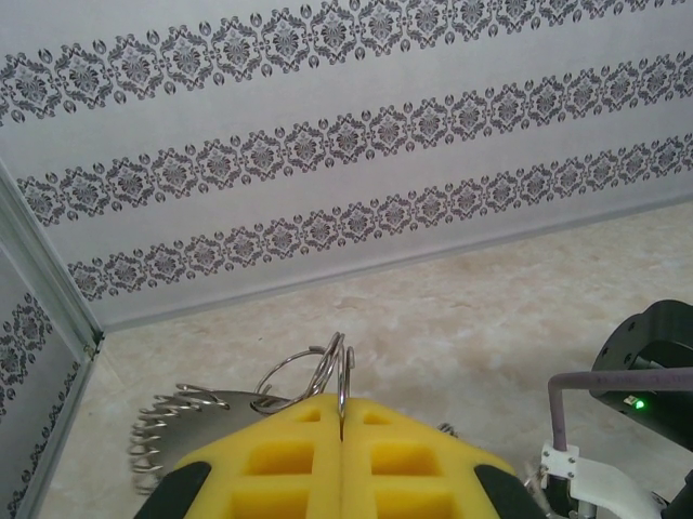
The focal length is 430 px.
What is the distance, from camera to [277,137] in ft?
1.889

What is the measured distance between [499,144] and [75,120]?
1.904 ft

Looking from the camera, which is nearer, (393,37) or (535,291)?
(393,37)

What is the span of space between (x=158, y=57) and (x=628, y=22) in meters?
0.624

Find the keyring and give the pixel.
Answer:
[344, 373]

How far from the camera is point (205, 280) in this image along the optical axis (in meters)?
0.668

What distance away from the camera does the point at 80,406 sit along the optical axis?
0.528m

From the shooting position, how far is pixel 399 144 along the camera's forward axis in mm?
612

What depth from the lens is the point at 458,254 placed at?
682 millimetres

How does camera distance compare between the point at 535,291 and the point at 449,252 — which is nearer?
the point at 535,291

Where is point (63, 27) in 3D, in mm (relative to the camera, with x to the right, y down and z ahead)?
(-306, -262, 468)

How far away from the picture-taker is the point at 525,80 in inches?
23.51

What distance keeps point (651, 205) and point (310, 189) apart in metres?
0.596

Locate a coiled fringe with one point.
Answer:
(155, 425)

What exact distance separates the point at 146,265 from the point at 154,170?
0.496ft

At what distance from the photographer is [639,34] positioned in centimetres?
59.2

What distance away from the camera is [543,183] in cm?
69.2

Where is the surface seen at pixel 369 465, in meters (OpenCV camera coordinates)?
(0.005, 0.031, 0.065)

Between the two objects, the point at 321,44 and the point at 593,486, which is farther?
the point at 321,44
